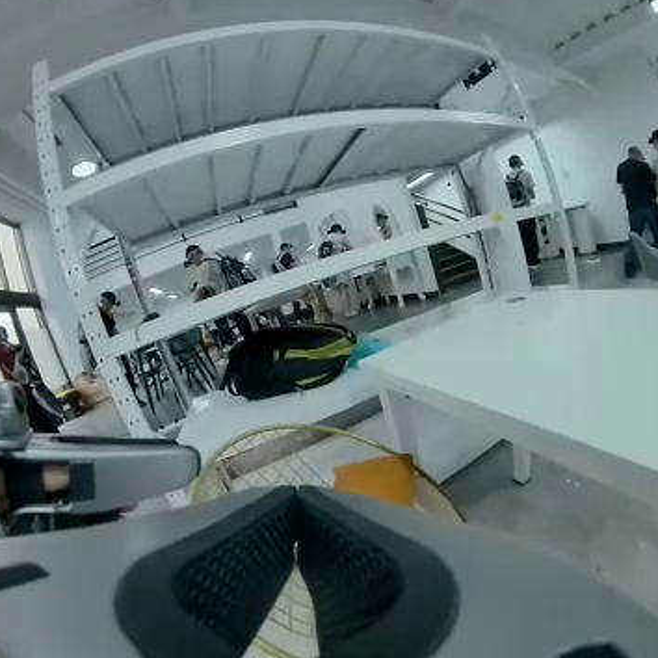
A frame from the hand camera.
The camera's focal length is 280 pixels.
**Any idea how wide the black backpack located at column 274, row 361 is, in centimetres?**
Roughly 21.1 cm.

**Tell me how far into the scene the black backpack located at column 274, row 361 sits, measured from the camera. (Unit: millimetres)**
902 mm.

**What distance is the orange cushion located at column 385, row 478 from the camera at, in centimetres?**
55.3 cm from the camera.

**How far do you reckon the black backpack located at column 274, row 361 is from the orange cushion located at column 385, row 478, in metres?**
That's roughly 0.502 m.

